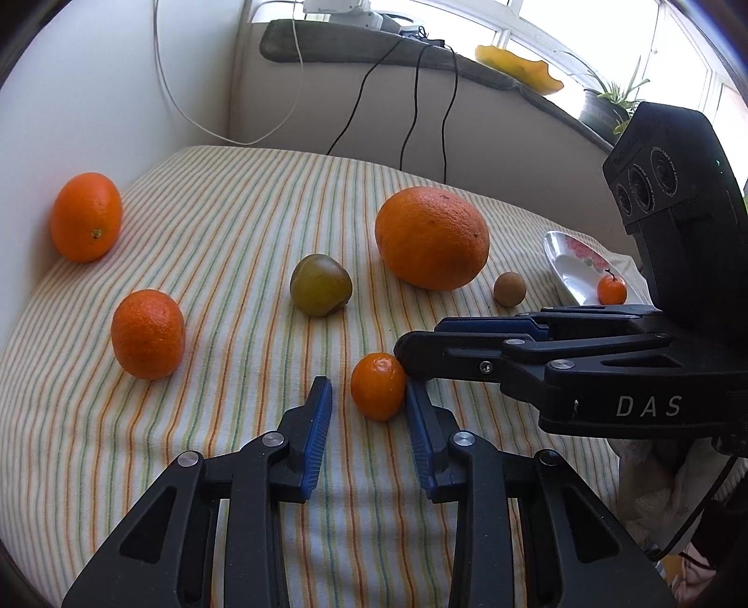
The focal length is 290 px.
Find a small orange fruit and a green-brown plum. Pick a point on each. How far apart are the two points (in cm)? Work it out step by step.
Small orange fruit: at (611, 290), depth ≈ 21.5 cm
Green-brown plum: at (320, 285), depth ≈ 13.5 cm
Offset across the image ≈ 27.2 cm
Depth offset = 21.5 − 13.5 = 8.0 cm
Total distance = √(offset across the image² + depth offset²) = √(27.2² + 8.0²) = 28.4 cm
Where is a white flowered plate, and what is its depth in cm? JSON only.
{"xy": [578, 269], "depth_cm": 24.9}
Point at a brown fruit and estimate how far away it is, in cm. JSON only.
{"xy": [510, 290], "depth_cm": 18.1}
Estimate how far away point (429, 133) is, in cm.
40.0
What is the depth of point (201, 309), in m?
0.130
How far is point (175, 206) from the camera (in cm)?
18.4
